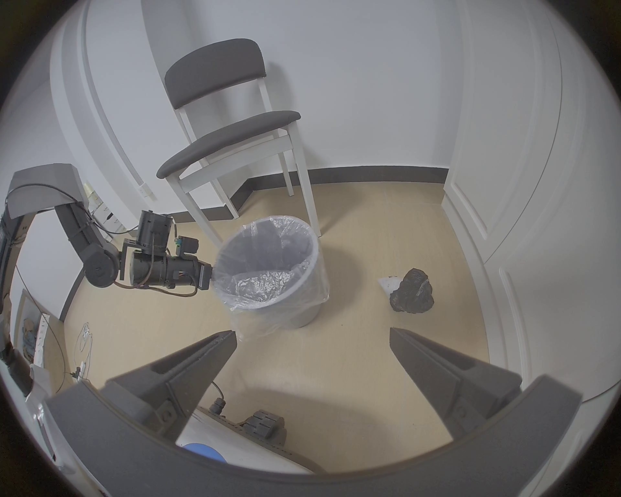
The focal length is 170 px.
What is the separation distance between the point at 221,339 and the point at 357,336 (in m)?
0.419

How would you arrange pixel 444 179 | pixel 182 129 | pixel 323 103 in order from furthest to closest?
pixel 444 179 → pixel 323 103 → pixel 182 129

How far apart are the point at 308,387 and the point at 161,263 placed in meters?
0.422

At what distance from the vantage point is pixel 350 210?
2.385ft

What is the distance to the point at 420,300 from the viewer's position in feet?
0.946

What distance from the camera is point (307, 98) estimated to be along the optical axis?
58.8cm

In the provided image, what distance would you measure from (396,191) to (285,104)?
0.681 m

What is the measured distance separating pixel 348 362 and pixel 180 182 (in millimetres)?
628

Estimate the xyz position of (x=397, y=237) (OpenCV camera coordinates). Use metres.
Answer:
(0.324, -0.043, 0.583)

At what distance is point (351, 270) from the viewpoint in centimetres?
53.7

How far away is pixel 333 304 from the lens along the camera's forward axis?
1.569ft

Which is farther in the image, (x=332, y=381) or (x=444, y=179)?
(x=444, y=179)

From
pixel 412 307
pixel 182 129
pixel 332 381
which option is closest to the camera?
pixel 412 307

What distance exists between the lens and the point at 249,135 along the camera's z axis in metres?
0.324

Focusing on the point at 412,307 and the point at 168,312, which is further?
the point at 168,312

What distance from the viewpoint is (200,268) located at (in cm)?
28.7

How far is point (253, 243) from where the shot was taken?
0.402 m

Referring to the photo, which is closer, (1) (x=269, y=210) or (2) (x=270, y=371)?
(2) (x=270, y=371)

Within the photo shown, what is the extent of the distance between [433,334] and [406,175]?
769 millimetres

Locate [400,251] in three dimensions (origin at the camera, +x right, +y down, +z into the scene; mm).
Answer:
(315, 6, 545)

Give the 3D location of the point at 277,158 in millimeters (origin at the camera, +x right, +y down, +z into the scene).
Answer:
(-188, -507, 850)

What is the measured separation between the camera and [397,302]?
382 millimetres

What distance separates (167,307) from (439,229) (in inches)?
46.64
